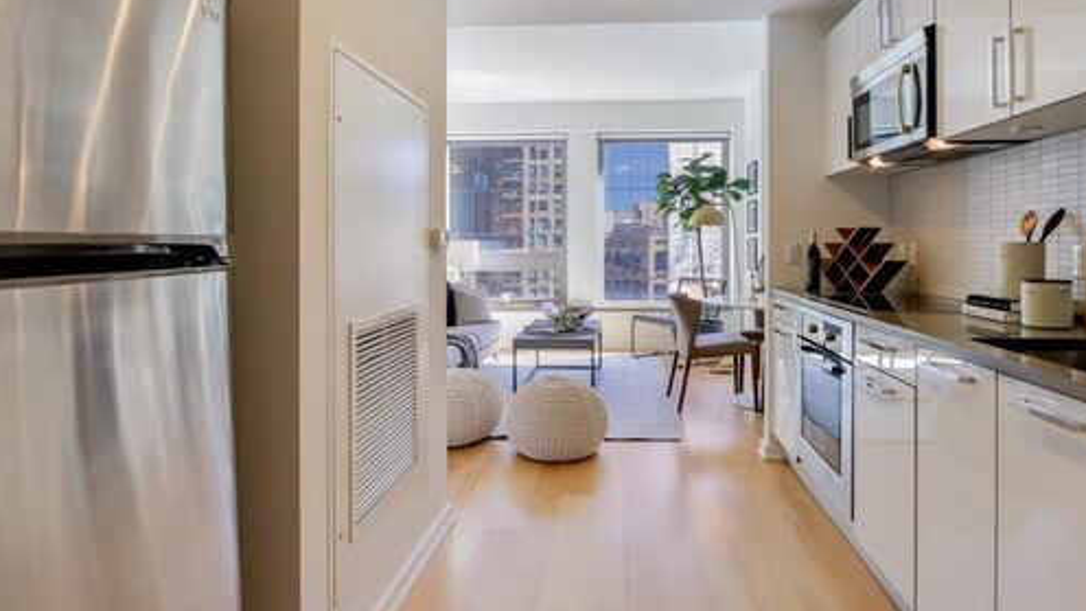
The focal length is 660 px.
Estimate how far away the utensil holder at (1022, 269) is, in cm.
213.7
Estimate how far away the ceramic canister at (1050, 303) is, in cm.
189.1
